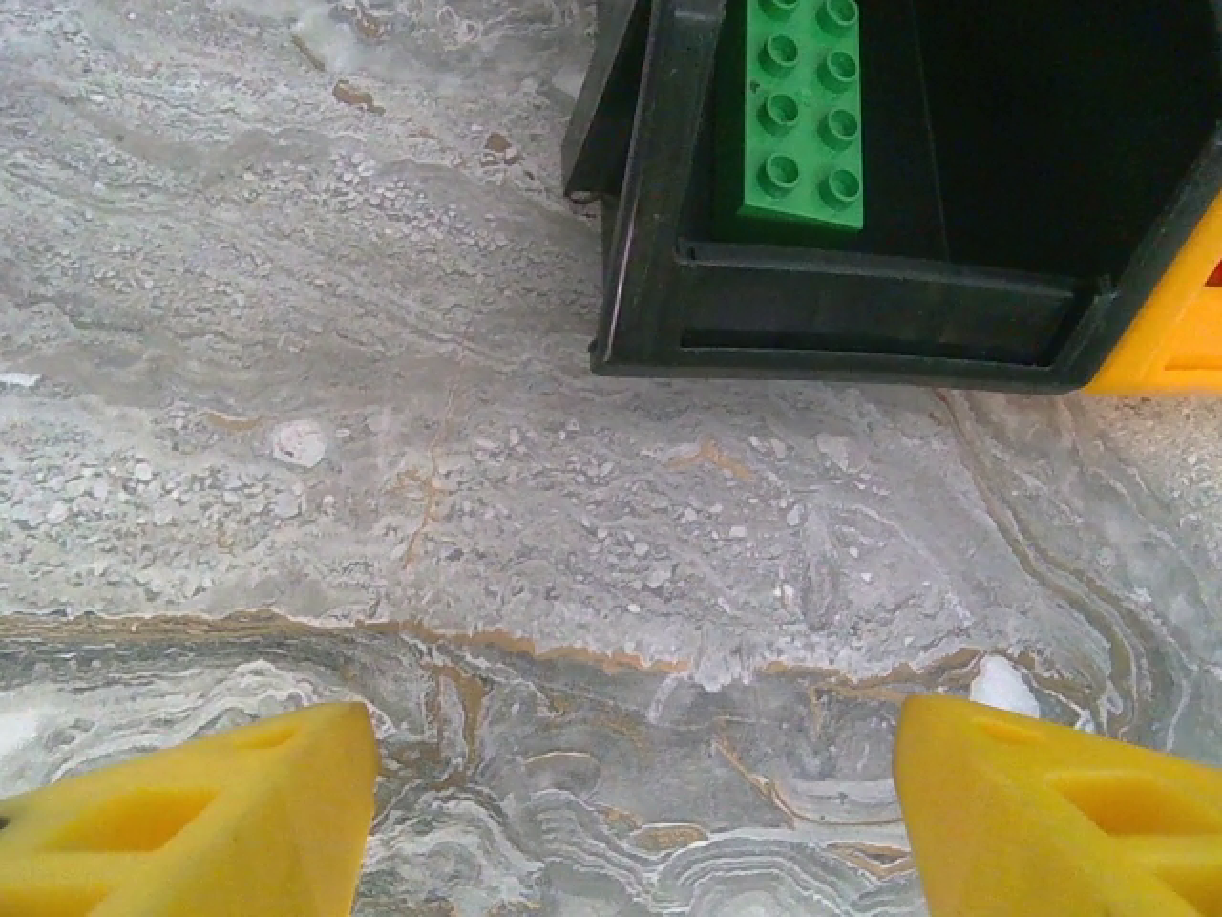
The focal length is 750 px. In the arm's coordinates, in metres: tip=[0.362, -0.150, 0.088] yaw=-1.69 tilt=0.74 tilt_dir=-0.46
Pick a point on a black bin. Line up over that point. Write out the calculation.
Black bin: pixel (858, 314)
Going straight down, the gripper lands at: (534, 700)
Error right in the picture: about 0.058 m
Error up in the picture: about 0.078 m
Picture right, in the arm's axes = (cos(yaw), sin(yaw)) = (cos(-1.69), sin(-1.69)) = (-0.119, -0.993)
Picture up, in the arm's axes = (-sin(yaw), cos(yaw)) = (0.993, -0.119)
Move = error right * picture right + error up * picture up = 0.058 * (-0.119, -0.993) + 0.078 * (0.993, -0.119) = (0.071, -0.067) m
Goal = tip + move = (0.362, -0.150) + (0.071, -0.067) = (0.433, -0.217) m
Length of the move = sqrt(0.071^2 + (-0.067)^2) = 0.098 m
Lined up before the move (within 0.02 m)? 0.098 >= 0.02, so no
